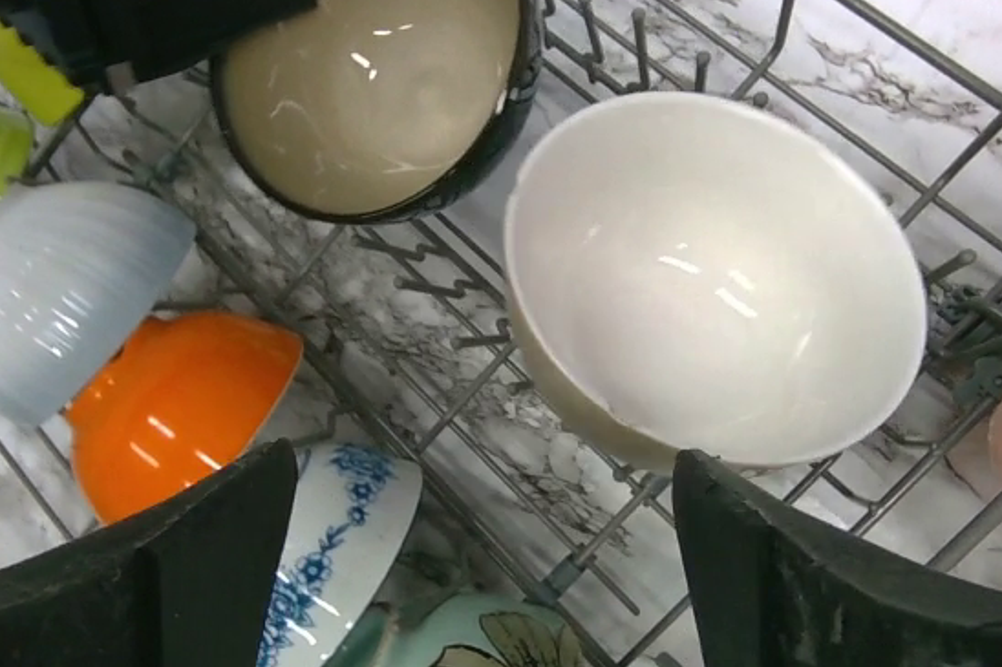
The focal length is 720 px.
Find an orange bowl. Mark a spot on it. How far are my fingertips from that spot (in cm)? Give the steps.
Where the fingertips would meet: pixel (482, 466), depth: about 14.9 cm
Orange bowl: pixel (181, 402), depth: about 27.6 cm
Forward = object depth - fingertip depth = 27.6 - 14.9 = 12.7 cm
Right of the fingertips: about -12.1 cm
Down from the fingertips: about -0.8 cm
Straight-line distance = sqrt(forward^2 + right^2 + down^2) = sqrt(12.7^2 + (-12.1)^2 + (-0.8)^2) = 17.6 cm
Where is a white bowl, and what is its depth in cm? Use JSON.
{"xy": [63, 265], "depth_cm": 28.0}
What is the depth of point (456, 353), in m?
0.377
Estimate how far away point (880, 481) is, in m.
0.320
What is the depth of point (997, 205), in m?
0.317
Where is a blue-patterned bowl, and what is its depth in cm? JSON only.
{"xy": [355, 503], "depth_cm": 26.4}
